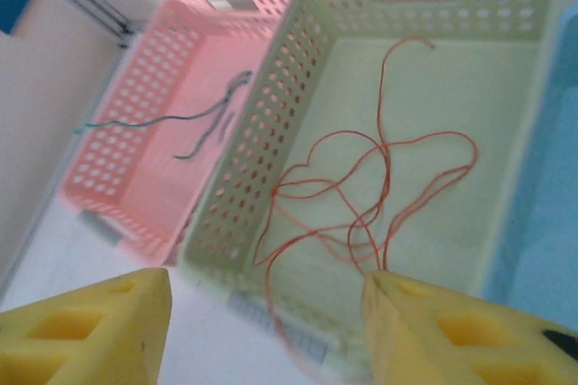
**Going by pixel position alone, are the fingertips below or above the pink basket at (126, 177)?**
Below

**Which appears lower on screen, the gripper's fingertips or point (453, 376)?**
Point (453, 376)

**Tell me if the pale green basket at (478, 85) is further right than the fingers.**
Yes

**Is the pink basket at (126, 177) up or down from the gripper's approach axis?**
Down

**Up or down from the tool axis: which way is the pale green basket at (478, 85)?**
Down

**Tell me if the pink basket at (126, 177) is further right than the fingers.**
No

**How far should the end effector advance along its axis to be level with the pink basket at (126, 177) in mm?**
362 mm

